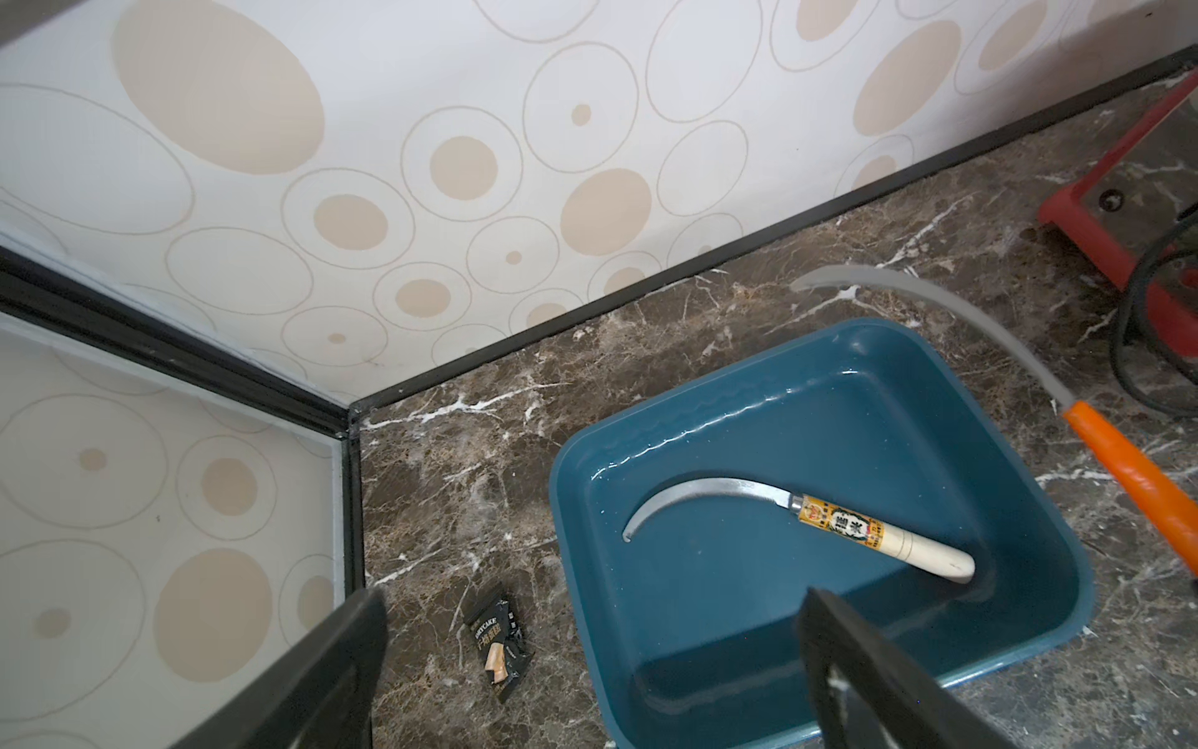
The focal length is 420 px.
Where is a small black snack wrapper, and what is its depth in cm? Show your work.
Position in the image: (505, 656)
Edges: (478, 653), (522, 634)
Apparent span = √((522 − 478)² + (653 − 634)²) = 48 px
True span ≈ 4.3 cm
Depth = focal length × true span ÷ apparent span = 420 × 4.3 ÷ 48 = 37.6 cm
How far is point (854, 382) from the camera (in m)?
0.41
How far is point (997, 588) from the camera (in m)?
0.33
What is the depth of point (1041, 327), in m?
0.41
